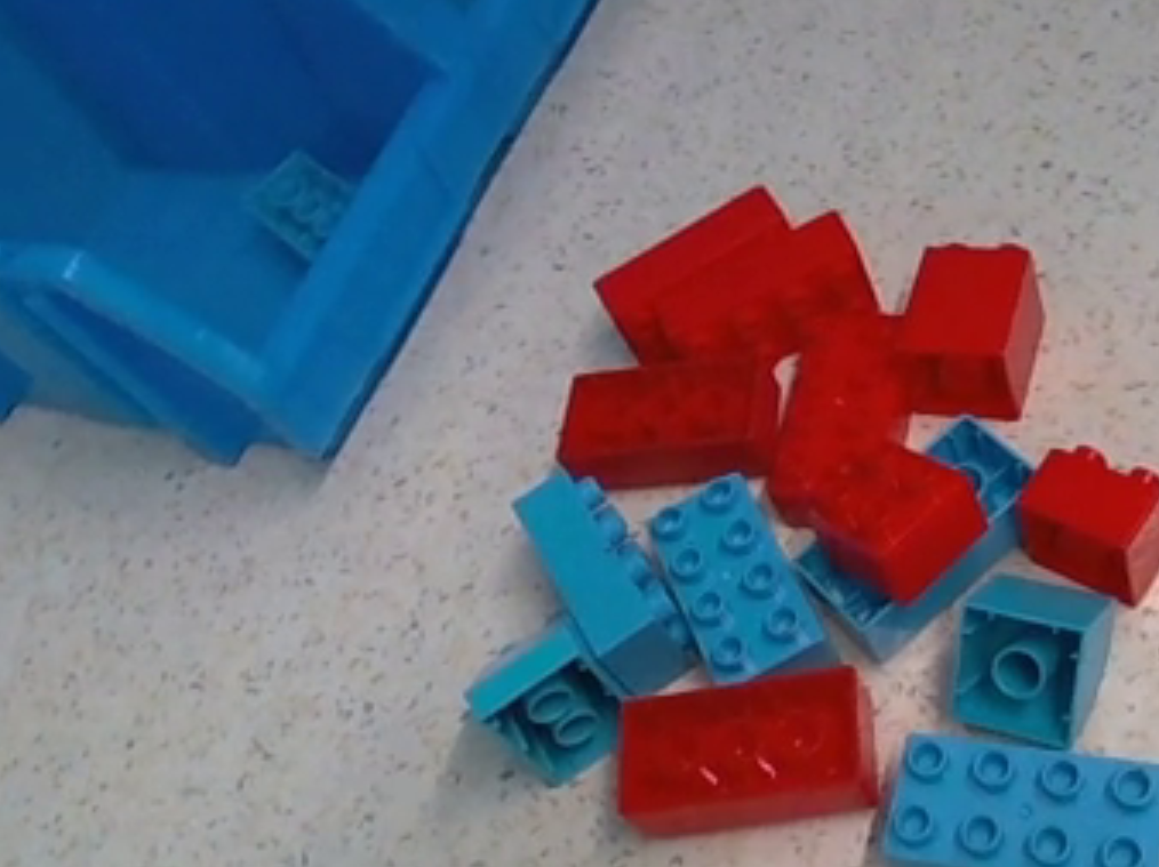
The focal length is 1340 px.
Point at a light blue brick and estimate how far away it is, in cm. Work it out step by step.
Location: (296, 207)
Edges: (276, 236), (327, 172)
Apparent size = sqrt((327 - 276)^2 + (236 - 172)^2) = 82 px
Physical size: about 3.3 cm
Depth = focal length * physical size / apparent size = 1340 * 3.3 / 82 = 53.9 cm
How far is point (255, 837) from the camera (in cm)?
39.9
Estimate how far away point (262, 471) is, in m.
0.48
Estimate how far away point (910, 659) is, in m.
0.36
